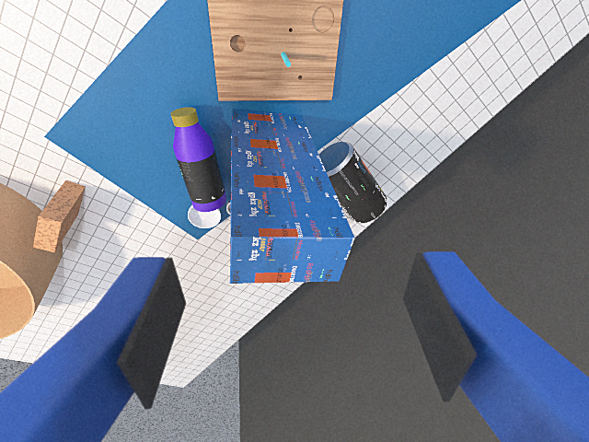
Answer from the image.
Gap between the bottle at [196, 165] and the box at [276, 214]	2.1 cm
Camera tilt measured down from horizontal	49°
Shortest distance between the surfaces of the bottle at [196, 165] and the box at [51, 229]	14.5 cm
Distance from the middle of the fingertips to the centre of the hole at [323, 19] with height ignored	8.6 cm
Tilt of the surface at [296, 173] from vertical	0°
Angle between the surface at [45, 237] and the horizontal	0°
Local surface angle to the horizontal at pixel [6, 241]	88°
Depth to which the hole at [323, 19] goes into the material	0.3 cm
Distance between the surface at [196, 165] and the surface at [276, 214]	19.8 cm
